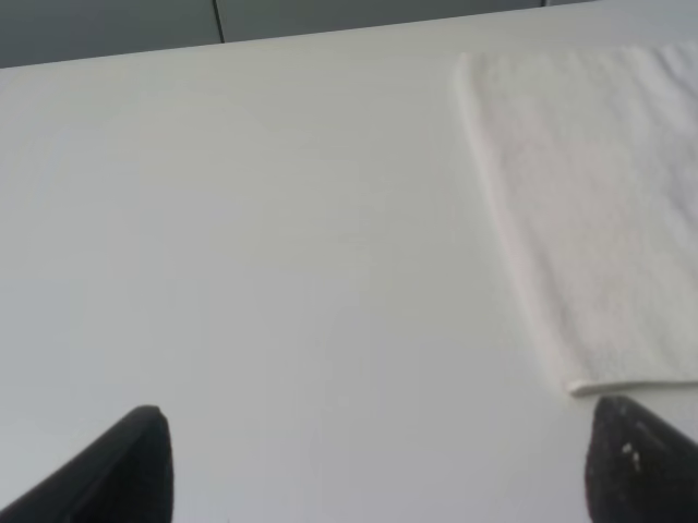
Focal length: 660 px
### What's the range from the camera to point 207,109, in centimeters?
59.1 centimeters

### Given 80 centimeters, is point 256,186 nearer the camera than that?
yes

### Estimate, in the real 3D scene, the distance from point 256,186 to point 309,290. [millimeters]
113 millimeters

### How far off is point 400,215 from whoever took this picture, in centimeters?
51.2 centimeters

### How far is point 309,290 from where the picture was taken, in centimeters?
46.7 centimeters

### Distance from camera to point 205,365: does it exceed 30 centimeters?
yes

